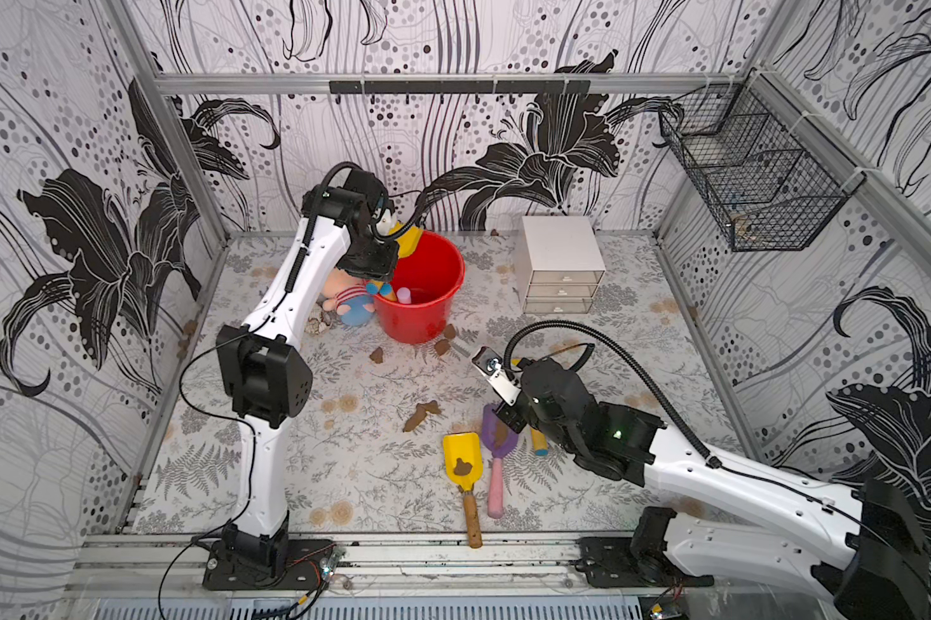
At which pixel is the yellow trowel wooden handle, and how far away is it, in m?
(463, 451), 0.863 m
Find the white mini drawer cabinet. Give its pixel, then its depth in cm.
(562, 266), 97.3 cm
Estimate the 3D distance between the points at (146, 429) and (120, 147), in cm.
56.1
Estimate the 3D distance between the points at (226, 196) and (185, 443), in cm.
59.6
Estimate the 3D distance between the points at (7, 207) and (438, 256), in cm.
68.1
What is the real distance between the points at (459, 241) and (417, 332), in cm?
32.0
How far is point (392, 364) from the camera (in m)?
0.990
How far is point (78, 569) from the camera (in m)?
0.764
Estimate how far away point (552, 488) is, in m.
0.829
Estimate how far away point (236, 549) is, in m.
0.656
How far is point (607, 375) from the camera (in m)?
0.971
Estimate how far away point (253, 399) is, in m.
0.578
